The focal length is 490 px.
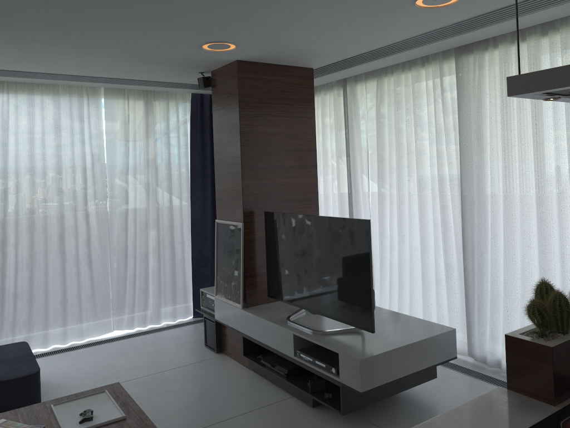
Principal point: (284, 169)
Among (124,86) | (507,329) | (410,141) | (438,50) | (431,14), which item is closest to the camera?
(431,14)

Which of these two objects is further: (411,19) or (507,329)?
(507,329)

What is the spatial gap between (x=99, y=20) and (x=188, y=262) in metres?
3.29

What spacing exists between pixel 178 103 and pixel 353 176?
2125 millimetres

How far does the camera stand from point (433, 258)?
436 centimetres

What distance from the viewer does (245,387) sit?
12.1 feet

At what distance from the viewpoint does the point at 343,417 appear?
10.5 feet

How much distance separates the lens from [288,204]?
431cm

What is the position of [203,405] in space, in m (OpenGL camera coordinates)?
(-0.57, -1.64, -3.44)

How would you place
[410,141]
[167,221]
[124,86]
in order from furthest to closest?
[167,221] > [124,86] > [410,141]

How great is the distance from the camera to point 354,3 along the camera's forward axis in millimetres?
2819

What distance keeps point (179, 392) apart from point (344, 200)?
8.34 ft

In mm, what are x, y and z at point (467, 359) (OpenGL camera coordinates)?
(1512, -1567, -4067)

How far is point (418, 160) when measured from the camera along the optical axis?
14.4 ft

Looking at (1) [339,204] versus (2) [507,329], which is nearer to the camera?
(2) [507,329]

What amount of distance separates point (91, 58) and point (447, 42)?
9.05 ft

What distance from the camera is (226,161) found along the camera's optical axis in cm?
428

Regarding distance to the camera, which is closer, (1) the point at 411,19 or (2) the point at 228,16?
(2) the point at 228,16

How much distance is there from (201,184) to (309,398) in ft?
9.61

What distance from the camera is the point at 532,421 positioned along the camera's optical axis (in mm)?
1595

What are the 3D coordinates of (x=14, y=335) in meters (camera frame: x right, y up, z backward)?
(-2.51, -1.54, -4.57)

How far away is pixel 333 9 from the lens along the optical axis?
2900 mm

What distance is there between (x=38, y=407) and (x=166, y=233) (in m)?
2.75
